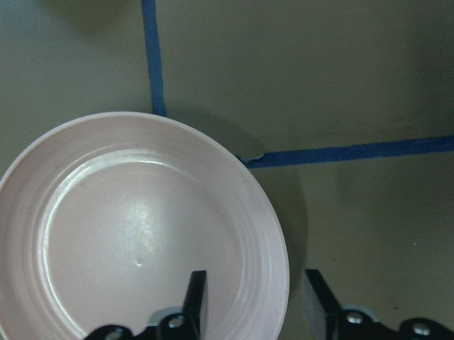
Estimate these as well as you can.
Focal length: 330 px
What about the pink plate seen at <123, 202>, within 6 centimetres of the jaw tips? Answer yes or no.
No.

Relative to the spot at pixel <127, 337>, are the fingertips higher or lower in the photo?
Higher.

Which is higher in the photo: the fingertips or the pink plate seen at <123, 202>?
The pink plate seen at <123, 202>.

